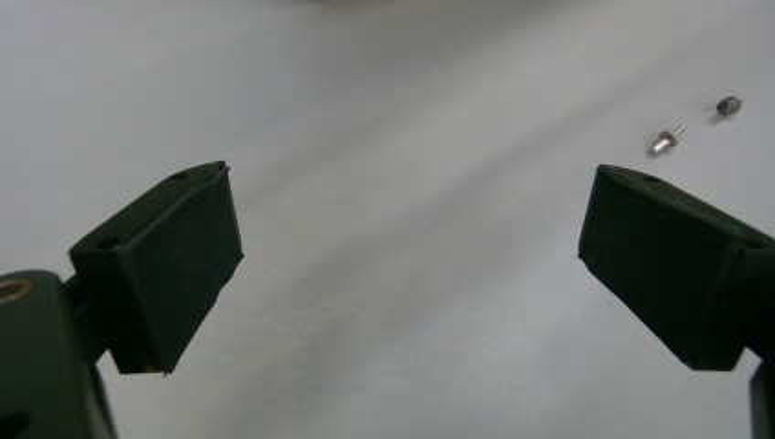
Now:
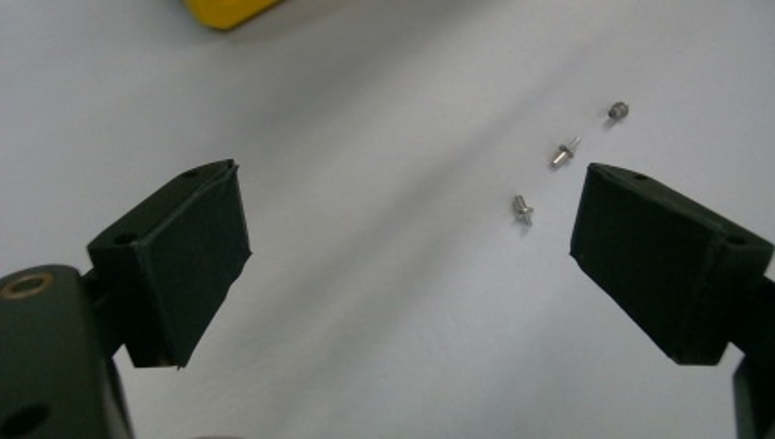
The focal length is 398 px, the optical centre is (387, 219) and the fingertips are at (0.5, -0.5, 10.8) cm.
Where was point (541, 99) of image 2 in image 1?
[641, 87]
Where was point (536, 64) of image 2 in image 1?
[636, 55]
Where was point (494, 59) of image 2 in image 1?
[590, 46]
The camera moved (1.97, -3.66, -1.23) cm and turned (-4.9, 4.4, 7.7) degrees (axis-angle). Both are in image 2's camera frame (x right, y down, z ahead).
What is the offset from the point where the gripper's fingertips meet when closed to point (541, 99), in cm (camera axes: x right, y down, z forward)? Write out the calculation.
Same point in image 1: (641, 87)
Lens distortion: small
Without the rotation = (641, 87) rotated by (4.9, -4.4, -7.7) degrees = (586, 24)
Shift in y = 24 − 99 = -75 px
Pixels from centre = 24 − 219 = -195 px
Depth = (focal length × move down − pixels from centre × move ahead) ÷ shift = (398 × (-3.66) − (-195) × (-1.23)) ÷ (-75) = (-1456.68 − 239.85) ÷ (-75) = -1696.53 ÷ (-75) = 22.6 cm
Right of the camera = (x − centre x) × depth ÷ focal length = (541 − 387) × 22.6 ÷ 398 = 8.7 cm
Down from the camera = (y − centre y) × depth ÷ focal length = (99 − 219) × 22.6 ÷ 398 = -6.8 cm
From the fingertips = (right, down, depth) − fingertips = (8.7, -6.8, 22.6) − (0.5, -0.5, 10.8) = (8.2, -6.3, 11.8) cm
Between the fingers? no
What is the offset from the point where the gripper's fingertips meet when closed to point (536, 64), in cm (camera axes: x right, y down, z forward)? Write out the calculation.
Same point in image 1: (636, 55)
Lens distortion: small
Without the rotation = (636, 55) rotated by (4.9, -4.4, -7.7) degrees = (579, -9)
Shift in y = -9 − 64 = -73 px
Pixels from centre = -9 − 219 = -228 px
Depth = (focal length × move down − pixels from centre × move ahead) ÷ shift = (398 × (-3.66) − (-228) × (-1.23)) ÷ (-73) = (-1456.68 − 280.44) ÷ (-73) = -1737.12 ÷ (-73) = 23.8 cm
Right of the camera = (x − centre x) × depth ÷ focal length = (536 − 387) × 23.8 ÷ 398 = 8.9 cm
Down from the camera = (y − centre y) × depth ÷ focal length = (64 − 219) × 23.8 ÷ 398 = -9.3 cm
From the fingertips = (right, down, depth) − fingertips = (8.9, -9.3, 23.8) − (0.5, -0.5, 10.8) = (8.4, -8.8, 13.0) cm
Between the fingers? no
